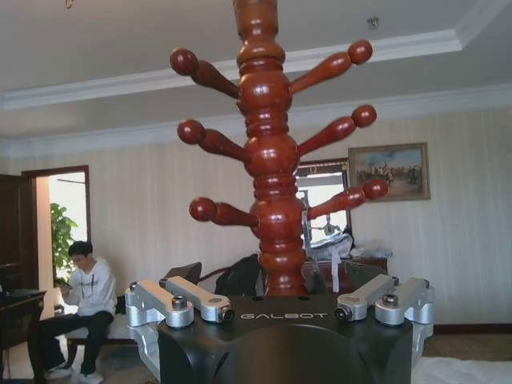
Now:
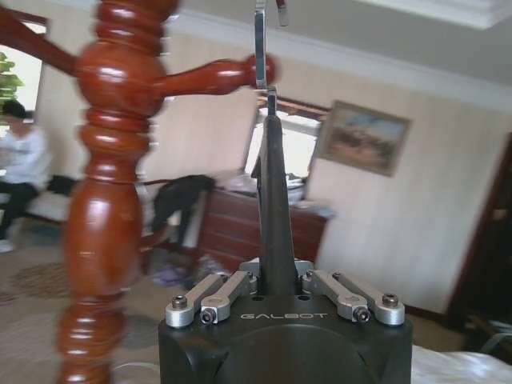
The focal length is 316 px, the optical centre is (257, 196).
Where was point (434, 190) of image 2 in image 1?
[477, 198]
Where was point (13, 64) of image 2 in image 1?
[65, 209]
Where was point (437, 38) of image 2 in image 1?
[420, 70]
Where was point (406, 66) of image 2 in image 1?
[401, 99]
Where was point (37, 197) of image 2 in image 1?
[111, 322]
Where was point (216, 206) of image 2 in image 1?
hidden
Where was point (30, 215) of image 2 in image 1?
[108, 341]
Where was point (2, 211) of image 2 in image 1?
[83, 347]
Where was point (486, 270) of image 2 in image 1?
out of view
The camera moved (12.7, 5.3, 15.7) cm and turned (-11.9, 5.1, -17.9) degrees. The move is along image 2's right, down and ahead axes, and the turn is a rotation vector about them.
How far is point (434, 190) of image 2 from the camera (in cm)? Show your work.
Match in image 1: (477, 198)
Lens distortion: small
Without the rotation = (477, 198) rotated by (11.9, -5.1, 17.9) degrees = (437, 195)
Disparity in y = 195 - 190 = 5 px, too small to triangulate
Depth by eye ≈ 328.6 cm
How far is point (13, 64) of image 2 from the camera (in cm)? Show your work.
Match in image 1: (65, 209)
Lens distortion: small
Without the rotation = (65, 209) rotated by (11.9, -5.1, 17.9) degrees = (34, 72)
Disparity in x = 34 - 13 = 21 px
Pixels from centre = 34 - 257 = -223 px
Depth = (focal length * move right - pixels from centre * move ahead) / disparity = (316 * 12.7 - (-223) * 15.7) / 21 = (4013.2 - (-3501.1)) / 21 = 7514.3 / 21 = 357.8 cm
